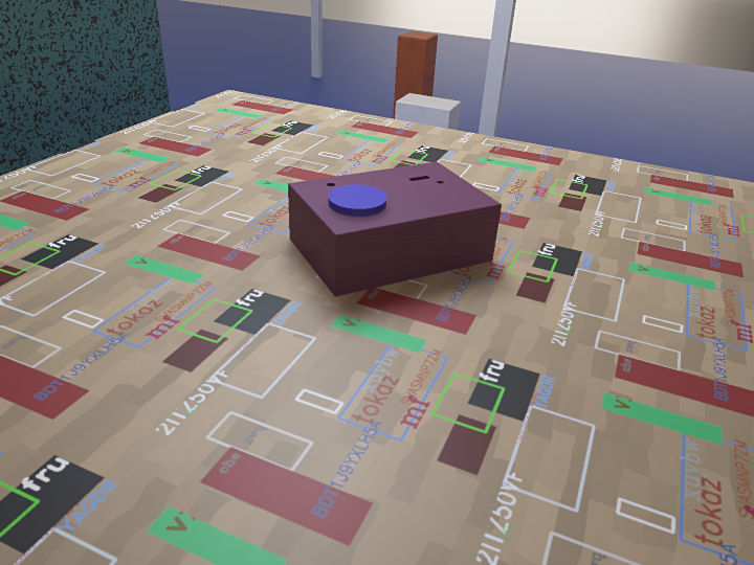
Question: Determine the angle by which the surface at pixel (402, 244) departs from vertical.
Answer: 0°.

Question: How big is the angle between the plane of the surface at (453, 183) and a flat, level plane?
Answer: 0°.

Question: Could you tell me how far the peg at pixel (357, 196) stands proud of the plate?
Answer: 0.6cm.

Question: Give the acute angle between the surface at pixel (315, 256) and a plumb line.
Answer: 0°.

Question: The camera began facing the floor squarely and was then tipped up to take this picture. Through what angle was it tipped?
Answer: 58°.

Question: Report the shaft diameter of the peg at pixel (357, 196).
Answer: 4.3cm.

